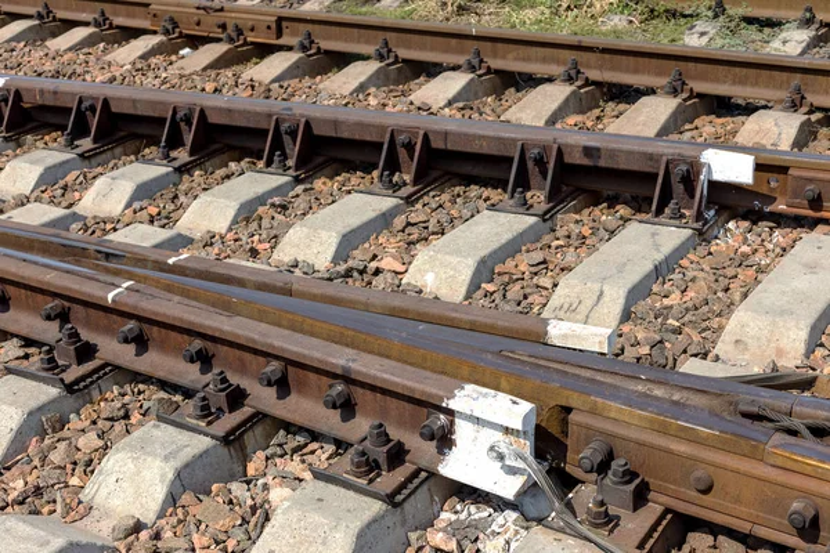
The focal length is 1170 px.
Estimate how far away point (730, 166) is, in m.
5.77
